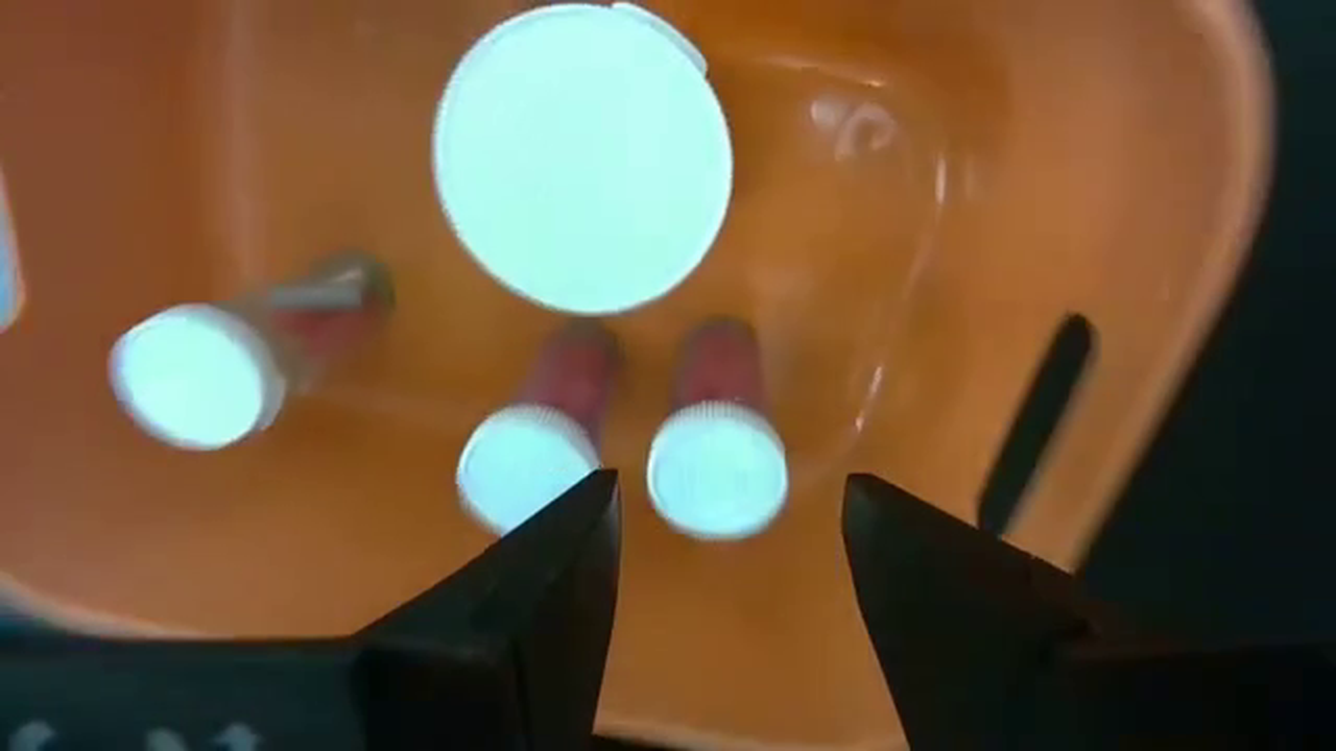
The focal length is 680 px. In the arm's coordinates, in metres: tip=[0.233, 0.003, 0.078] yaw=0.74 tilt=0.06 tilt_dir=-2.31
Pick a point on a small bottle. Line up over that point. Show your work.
Small bottle: at (717, 470)
Where the gripper would land: (733, 435)
Gap right in the image ~ -0.003 m
Gap up in the image ~ -0.008 m
Image right, in the arm's axes = (cos(yaw), sin(yaw)) = (cos(0.74), sin(0.74)) = (0.738, 0.674)
Image up, in the arm's axes = (-sin(yaw), cos(yaw)) = (-0.674, 0.738)
Move = gap right * image right + gap up * image up = -0.003 * (0.738, 0.674) + (-0.008) * (-0.674, 0.738) = (0.003, -0.008) m
New position = tip + move = (0.233, 0.003) + (0.003, -0.008) = (0.236, -0.005) m
Length of the move = sqrt(0.003**2 + (-0.008)**2) = 0.009 m
Already lined up (within 0.02 m)? 0.009 < 0.02, so yes
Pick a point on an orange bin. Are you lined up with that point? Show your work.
Orange bin: at (1005, 149)
Where the gripper would land: (733, 435)
Gap right in the image ~ 0.060 m
Gap up in the image ~ 0.052 m
Image right, in the arm's axes = (cos(yaw), sin(yaw)) = (cos(0.74), sin(0.74)) = (0.738, 0.674)
Image up, in the arm's axes = (-sin(yaw), cos(yaw)) = (-0.674, 0.738)
Move = gap right * image right + gap up * image up = 0.060 * (0.738, 0.674) + 0.052 * (-0.674, 0.738) = (0.009, 0.079) m
New position = tip + move = (0.233, 0.003) + (0.009, 0.079) = (0.242, 0.082) m
Length of the move = sqrt(0.009**2 + 0.079**2) = 0.080 m
Lined up (within 0.02 m)? 0.080 >= 0.02, so no
